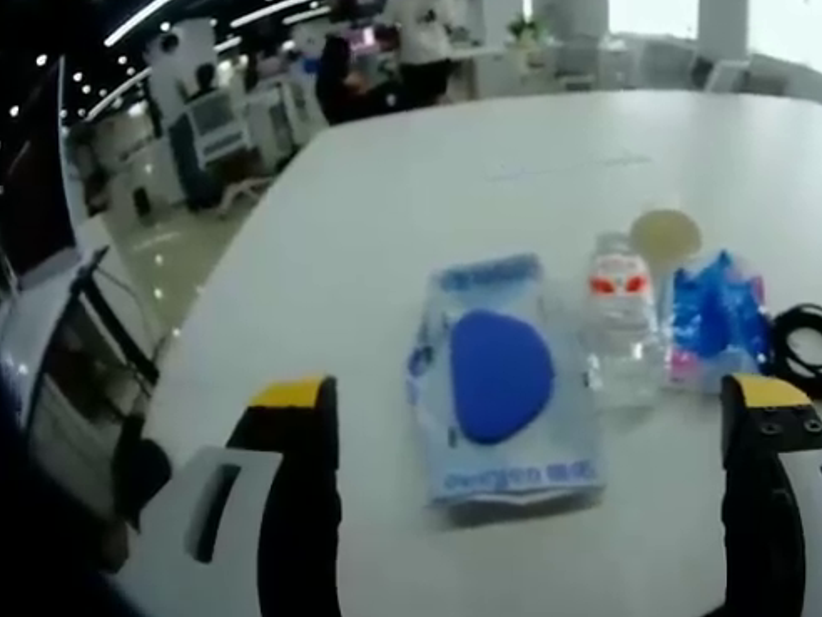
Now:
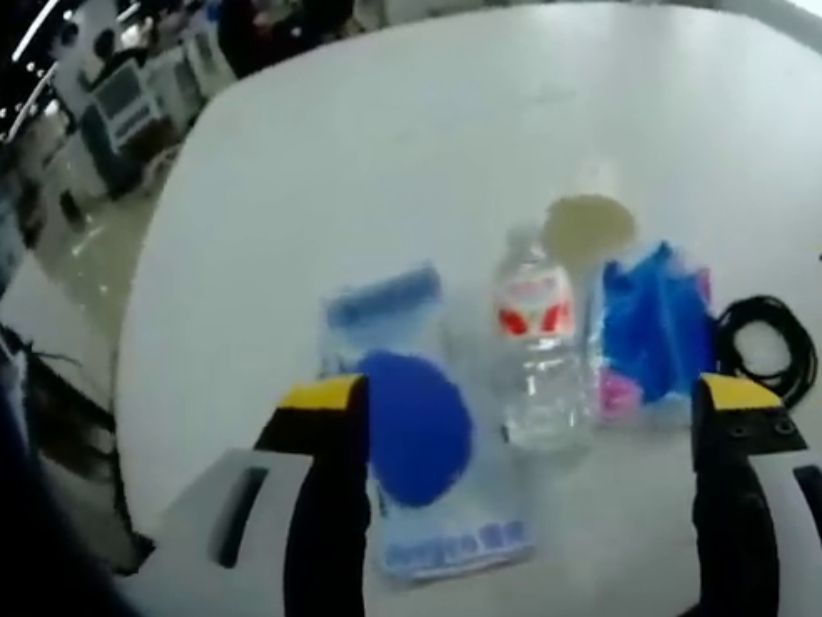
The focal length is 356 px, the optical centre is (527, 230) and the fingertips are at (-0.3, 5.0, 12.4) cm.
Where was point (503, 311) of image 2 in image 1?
[595, 281]
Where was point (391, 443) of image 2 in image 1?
[477, 383]
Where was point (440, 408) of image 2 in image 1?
[526, 360]
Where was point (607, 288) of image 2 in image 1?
[676, 288]
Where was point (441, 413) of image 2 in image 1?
[527, 364]
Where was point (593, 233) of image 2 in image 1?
[669, 242]
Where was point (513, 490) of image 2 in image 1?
[585, 432]
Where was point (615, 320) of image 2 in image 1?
[683, 311]
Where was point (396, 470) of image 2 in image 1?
[476, 409]
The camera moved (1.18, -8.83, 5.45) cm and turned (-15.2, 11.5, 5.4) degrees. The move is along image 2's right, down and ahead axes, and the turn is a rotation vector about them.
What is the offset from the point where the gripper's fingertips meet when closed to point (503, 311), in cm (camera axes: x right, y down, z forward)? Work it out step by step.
Match in image 1: (595, 281)
Lens distortion: small
With the camera's turn undone = (595, 281) rotated by (15.2, -11.5, -5.4) degrees = (522, 183)
Disparity in y = 183 − 311 = -128 px
Pixels from centre = 183 − 230 = -47 px
Depth = (focal length × move down − pixels from centre × move ahead) / disparity = (356 × (-8.83) − (-47) × 5.45) / (-128) = (-3143.48 − (-256.15)) / (-128) = -2887.33 / (-128) = 22.6 cm
Right of the camera ≈ -1.5 cm
Down from the camera ≈ 5.3 cm
From the fingertips = (right, down, depth) − fingertips = (-1.5, 5.3, 22.6) − (-0.3, 5.0, 12.4) = (-1.2, 0.3, 10.2) cm
Would the fingertips close on that exact spot? no
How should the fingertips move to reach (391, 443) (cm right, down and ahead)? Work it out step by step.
Match in image 1: (477, 383)
Lens distortion: too large to triangulate
Depth by eye ≈ 18.6 cm
Right of the camera ≈ -8.7 cm
Down from the camera ≈ 13.7 cm
From the fingertips = (right, down, depth) − fingertips = (-8.7, 13.7, 18.6) − (-0.3, 5.0, 12.4) = (-8.4, 8.7, 6.2) cm
Would the fingertips close on that exact spot? no
